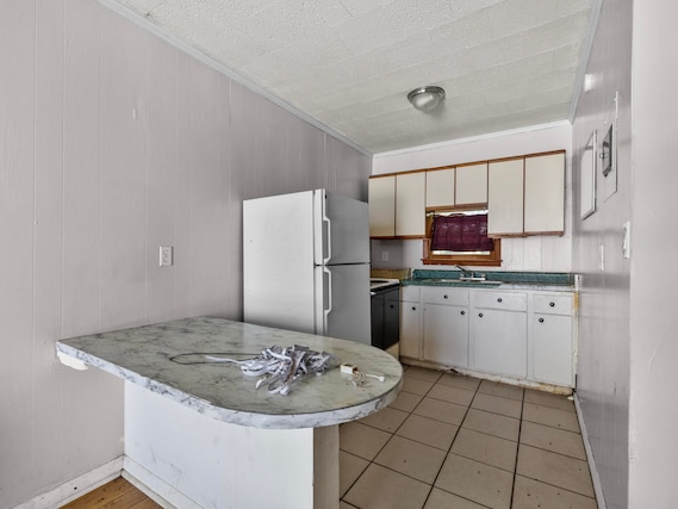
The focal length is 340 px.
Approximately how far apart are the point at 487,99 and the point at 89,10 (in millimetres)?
2866

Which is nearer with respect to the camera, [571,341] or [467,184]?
[571,341]

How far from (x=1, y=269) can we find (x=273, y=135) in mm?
2013

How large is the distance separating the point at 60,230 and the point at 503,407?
320 centimetres

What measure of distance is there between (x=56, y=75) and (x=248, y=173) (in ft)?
4.04

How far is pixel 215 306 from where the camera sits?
231cm

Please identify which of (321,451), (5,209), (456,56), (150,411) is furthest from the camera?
(456,56)

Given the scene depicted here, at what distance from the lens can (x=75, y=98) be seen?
1635 mm

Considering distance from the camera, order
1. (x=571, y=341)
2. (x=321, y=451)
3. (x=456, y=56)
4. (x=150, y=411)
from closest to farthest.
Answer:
(x=321, y=451) → (x=150, y=411) → (x=456, y=56) → (x=571, y=341)

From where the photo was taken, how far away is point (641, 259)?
108cm

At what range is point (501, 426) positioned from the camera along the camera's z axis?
244cm

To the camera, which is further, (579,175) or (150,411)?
(579,175)

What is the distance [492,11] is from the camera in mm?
1901

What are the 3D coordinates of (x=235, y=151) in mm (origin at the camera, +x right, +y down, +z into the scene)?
(-777, -765, 2487)

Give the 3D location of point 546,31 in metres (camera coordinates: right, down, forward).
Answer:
(1.26, -1.35, 2.07)

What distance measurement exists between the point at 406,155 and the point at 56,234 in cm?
369

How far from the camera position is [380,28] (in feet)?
6.63

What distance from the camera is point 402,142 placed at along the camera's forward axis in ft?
13.2

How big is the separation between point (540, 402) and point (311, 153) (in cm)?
301

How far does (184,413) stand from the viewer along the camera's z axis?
60.8 inches

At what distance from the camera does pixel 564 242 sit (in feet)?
11.3

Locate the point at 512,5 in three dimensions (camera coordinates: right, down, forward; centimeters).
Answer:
(95, -136, 186)

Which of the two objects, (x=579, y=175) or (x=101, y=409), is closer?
(x=101, y=409)
